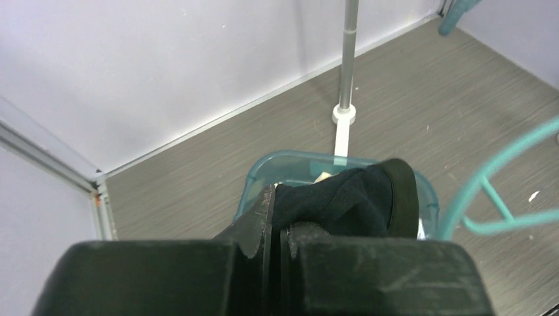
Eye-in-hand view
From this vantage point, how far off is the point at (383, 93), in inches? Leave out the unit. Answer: 30.0
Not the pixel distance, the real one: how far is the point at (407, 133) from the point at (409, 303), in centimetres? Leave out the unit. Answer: 72.7
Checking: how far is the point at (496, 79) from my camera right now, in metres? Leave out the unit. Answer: 0.738
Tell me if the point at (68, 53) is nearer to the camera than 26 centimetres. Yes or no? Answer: No
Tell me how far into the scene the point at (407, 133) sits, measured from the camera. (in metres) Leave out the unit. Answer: 0.689
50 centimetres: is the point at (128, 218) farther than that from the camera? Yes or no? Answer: Yes
